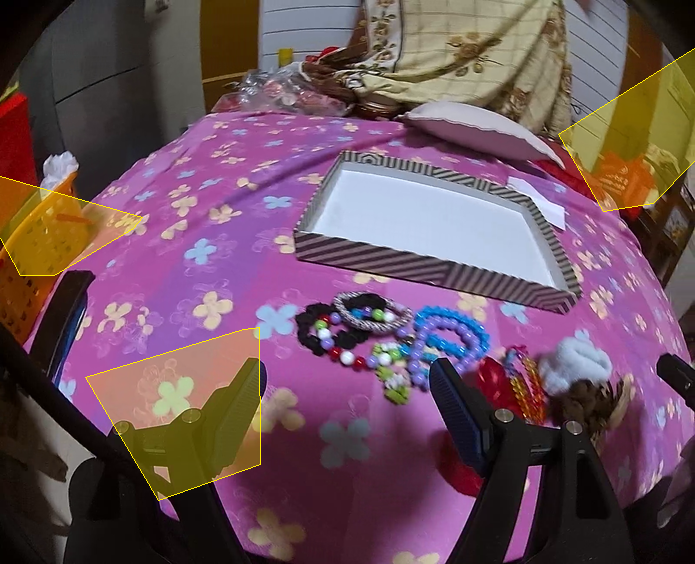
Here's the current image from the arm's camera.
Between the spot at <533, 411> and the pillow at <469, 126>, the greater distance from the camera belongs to the pillow at <469, 126>.
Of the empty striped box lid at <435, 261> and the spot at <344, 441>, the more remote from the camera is the empty striped box lid at <435, 261>.
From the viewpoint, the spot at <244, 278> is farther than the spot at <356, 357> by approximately 0.058 meters.
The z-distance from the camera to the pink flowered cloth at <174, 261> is 0.257 meters.
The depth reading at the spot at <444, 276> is 0.246 meters.
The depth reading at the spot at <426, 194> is 0.378 meters.
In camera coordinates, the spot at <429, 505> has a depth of 0.133 meters.
